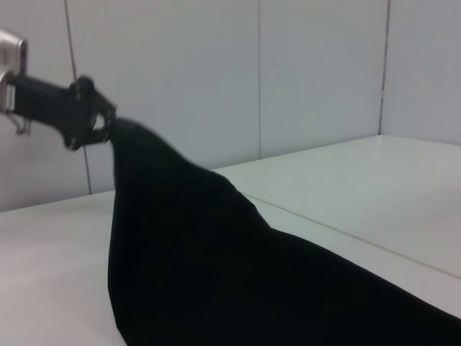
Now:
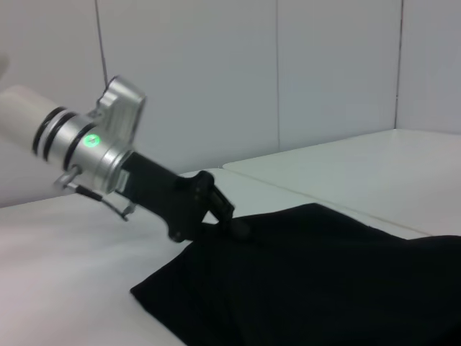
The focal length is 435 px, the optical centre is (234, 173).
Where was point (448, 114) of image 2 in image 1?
[433, 120]
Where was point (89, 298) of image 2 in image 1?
[38, 332]
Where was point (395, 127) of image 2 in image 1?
[379, 133]
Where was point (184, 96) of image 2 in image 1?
[161, 101]
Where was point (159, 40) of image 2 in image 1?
[134, 43]
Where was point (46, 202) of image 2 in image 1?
[10, 214]
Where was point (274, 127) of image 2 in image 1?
[256, 132]
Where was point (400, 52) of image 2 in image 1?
[386, 56]
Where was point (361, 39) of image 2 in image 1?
[346, 42]
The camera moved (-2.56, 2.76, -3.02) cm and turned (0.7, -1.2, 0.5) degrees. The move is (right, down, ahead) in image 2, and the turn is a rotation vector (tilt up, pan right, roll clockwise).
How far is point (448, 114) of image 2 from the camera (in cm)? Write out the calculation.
In image 1: (433, 120)
Lens distortion: small
Without the rotation = (433, 120) rotated by (-0.7, 1.2, -0.5) degrees = (443, 123)
Disparity in y = 123 − 114 = 9 px, too small to triangulate
Depth ≈ 109.9 cm
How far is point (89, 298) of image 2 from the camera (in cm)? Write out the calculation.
In image 1: (38, 332)
Lens distortion: small
Without the rotation = (38, 332) rotated by (-0.7, 1.2, -0.5) degrees = (49, 338)
Disparity in x = 49 − 89 = -40 px
Pixels from centre = 49 − 234 = -185 px
Depth = (focal length × move right − pixels from centre × move ahead) / disparity = (435 × (-2.56) − (-185) × (-3.02)) / (-40) = (-1113.6 − 558.7) / (-40) = -1672.3 / (-40) = 41.8 cm
